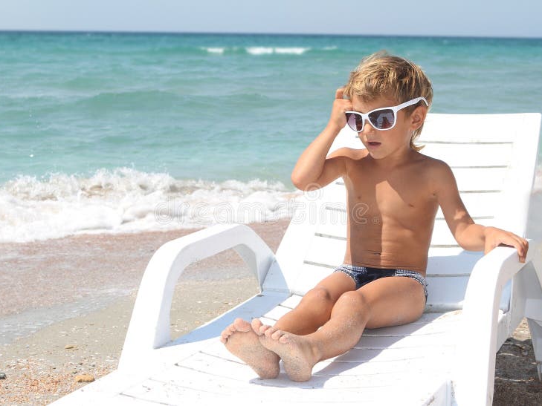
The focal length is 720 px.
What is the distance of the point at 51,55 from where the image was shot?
21791mm

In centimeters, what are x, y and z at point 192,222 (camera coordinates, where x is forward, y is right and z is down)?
(662, -72, 18)

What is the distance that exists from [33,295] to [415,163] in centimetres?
262

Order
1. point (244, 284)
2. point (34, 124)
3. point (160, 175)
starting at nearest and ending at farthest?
point (244, 284) → point (160, 175) → point (34, 124)

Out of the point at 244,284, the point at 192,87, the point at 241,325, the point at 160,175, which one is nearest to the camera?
the point at 241,325

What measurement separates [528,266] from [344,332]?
2.71 feet

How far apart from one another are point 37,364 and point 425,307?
1.79m

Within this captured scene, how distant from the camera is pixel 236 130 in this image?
1122 cm

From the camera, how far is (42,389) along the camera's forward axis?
3.06m

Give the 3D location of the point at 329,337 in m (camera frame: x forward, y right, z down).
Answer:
(2.28, 0.19, 0.42)

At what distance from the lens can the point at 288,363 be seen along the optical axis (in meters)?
2.12

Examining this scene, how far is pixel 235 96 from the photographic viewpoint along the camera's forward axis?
13778 millimetres

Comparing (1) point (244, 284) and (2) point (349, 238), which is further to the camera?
(1) point (244, 284)

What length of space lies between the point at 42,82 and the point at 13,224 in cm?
946

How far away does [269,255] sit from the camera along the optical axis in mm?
3203

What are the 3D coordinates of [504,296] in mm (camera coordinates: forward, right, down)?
(2681, 865, 347)

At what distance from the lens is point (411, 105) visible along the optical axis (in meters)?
2.73

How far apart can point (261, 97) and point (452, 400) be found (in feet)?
39.8

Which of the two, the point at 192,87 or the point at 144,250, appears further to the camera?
the point at 192,87

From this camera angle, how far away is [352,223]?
9.59 ft

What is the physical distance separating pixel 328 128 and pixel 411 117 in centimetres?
32

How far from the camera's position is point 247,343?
83.1 inches

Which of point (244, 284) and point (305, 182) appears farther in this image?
point (244, 284)
